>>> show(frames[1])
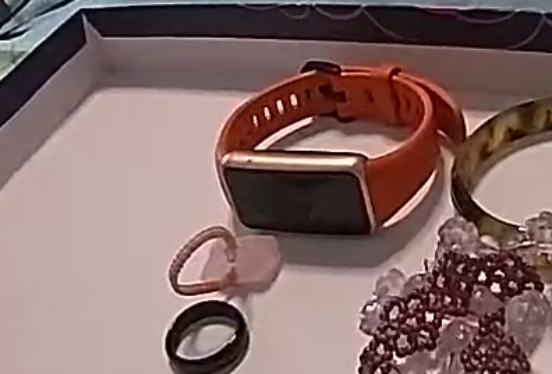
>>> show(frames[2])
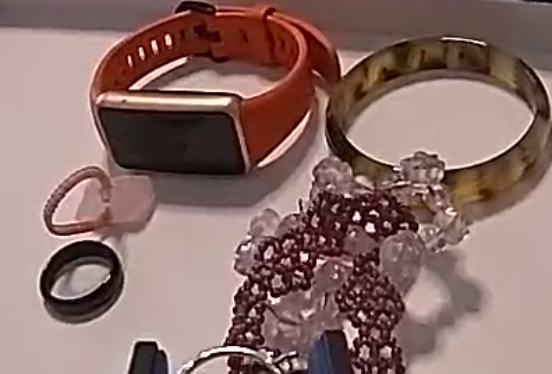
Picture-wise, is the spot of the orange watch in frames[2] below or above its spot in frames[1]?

Above

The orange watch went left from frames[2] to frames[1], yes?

No

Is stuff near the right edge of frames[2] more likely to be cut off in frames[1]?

Yes

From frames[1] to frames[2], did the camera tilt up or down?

Down

